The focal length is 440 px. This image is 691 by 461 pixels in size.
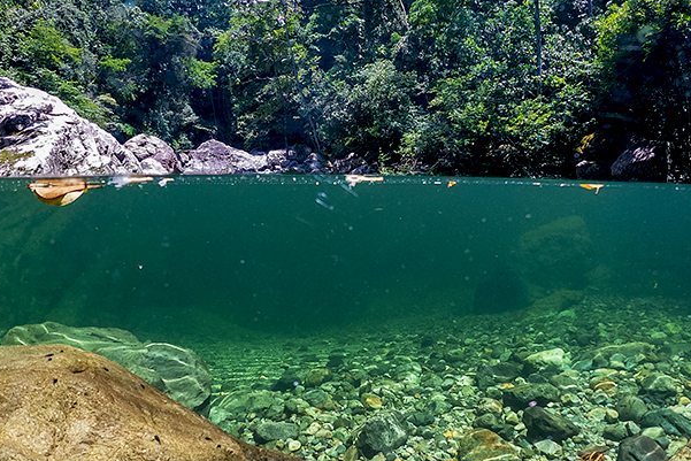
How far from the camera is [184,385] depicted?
555 centimetres

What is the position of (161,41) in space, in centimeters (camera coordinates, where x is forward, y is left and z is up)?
(3664, 1541, 1581)

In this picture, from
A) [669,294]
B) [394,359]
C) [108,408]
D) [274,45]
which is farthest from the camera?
[274,45]

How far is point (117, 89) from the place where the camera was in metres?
32.3

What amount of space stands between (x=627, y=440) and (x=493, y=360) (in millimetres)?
2613

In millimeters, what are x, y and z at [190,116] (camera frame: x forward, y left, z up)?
(37673, 13365, 9814)

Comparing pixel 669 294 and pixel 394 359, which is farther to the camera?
pixel 669 294

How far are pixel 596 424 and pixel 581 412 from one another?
0.24 m

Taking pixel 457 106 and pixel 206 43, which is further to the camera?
pixel 206 43

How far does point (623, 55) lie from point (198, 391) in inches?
740

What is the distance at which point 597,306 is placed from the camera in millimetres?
10331

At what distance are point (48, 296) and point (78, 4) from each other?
1150 inches

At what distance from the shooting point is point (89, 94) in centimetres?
2838

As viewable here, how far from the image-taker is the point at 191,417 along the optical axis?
8.67 feet

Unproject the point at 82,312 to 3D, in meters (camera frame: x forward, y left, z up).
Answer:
(14.27, 8.53, -2.64)

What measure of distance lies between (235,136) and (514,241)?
28857mm

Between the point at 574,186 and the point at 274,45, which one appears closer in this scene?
the point at 574,186

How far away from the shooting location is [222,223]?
32.2 meters

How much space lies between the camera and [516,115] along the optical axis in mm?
19614

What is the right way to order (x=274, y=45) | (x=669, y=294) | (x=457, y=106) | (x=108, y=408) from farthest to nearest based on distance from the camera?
1. (x=274, y=45)
2. (x=457, y=106)
3. (x=669, y=294)
4. (x=108, y=408)

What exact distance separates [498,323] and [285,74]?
27.4m

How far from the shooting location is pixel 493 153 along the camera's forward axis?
67.8ft

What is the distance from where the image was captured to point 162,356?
5954 millimetres
